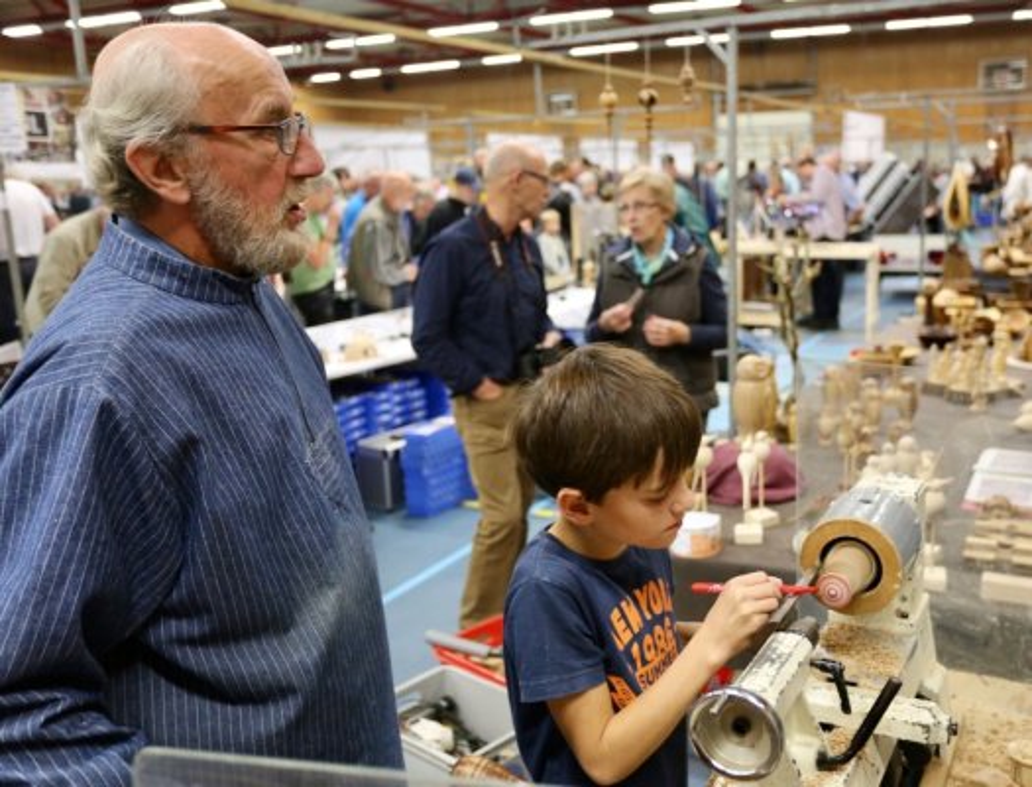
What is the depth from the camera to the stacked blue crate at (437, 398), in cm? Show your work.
Edges: (424, 372), (434, 417)
True span across the line of sight ≈ 29.3 cm
Apparent span = √((434 - 424)² + (417 - 372)²) = 46 px
Focal length ≈ 1000 px
Depth = focal length × true span / apparent span = 1000 × 29.3 / 46 = 637.0 cm
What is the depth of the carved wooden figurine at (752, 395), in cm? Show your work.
Edges: (752, 354), (752, 434)
True span across the line of sight ≈ 29.5 cm
Apparent span = 434 - 354 = 80 px
Depth = focal length × true span / apparent span = 1000 × 29.5 / 80 = 368.8 cm
